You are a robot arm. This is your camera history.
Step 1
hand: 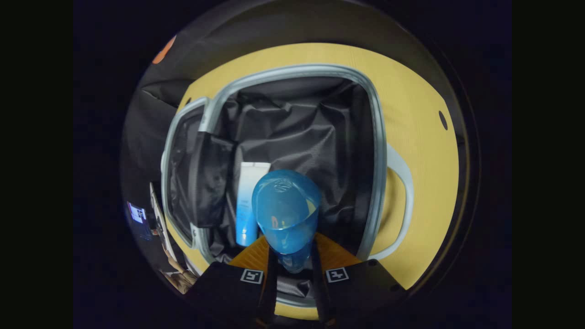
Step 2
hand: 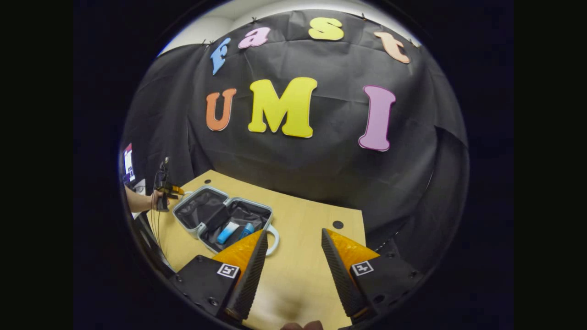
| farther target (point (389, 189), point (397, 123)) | point (389, 189) |
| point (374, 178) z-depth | 72.8 centimeters |
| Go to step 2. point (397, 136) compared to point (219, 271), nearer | point (219, 271) |
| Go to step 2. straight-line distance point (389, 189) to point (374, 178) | 13.3 centimeters |
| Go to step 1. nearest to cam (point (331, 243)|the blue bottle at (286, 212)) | the blue bottle at (286, 212) |
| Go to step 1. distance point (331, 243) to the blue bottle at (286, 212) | 6.3 centimeters |
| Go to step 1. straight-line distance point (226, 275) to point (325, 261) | 6.3 centimeters |
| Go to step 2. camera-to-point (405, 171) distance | 64.3 centimeters |
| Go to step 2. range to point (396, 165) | 65.3 centimeters |
